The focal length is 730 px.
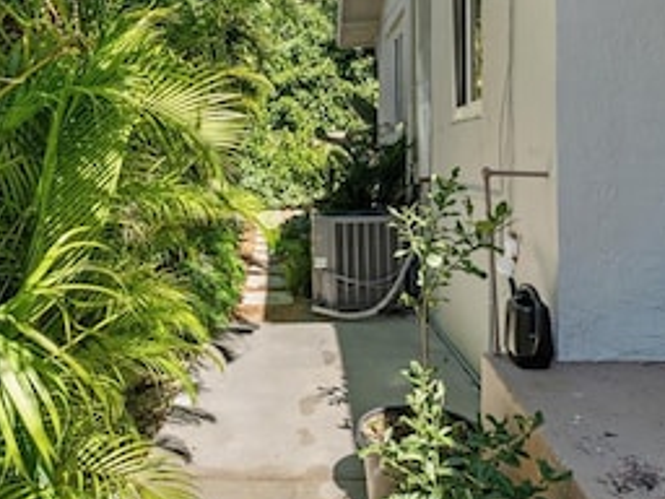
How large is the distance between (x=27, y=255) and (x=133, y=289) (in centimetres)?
48

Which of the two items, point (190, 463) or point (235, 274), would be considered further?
point (235, 274)

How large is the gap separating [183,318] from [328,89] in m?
14.9

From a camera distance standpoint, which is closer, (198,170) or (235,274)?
(198,170)

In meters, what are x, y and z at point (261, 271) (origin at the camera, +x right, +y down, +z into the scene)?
(-0.94, 0.23, 9.45)

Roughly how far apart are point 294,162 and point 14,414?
4.56 meters

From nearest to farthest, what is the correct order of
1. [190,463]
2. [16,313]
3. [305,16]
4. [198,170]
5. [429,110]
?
1. [16,313]
2. [198,170]
3. [190,463]
4. [429,110]
5. [305,16]

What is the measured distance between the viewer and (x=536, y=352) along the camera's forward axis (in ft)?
11.3

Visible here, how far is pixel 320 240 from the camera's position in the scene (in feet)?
23.5

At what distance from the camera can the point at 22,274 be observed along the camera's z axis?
2285 millimetres

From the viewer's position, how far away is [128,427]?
3.06 m

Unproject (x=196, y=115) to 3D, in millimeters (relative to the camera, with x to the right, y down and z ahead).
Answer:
(-523, -513, 2702)

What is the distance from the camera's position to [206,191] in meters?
3.17

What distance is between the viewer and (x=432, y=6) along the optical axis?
242 inches

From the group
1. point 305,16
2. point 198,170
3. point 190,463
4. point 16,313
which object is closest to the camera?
point 16,313

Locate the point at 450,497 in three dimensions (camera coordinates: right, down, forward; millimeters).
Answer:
(341, 718, 2360)

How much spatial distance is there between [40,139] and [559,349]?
8.03ft

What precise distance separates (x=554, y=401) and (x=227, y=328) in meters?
3.60

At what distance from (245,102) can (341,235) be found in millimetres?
3919

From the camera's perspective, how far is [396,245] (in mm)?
7240

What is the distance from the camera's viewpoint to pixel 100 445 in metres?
2.65

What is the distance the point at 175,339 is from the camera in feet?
9.52

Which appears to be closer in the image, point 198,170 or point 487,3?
point 198,170
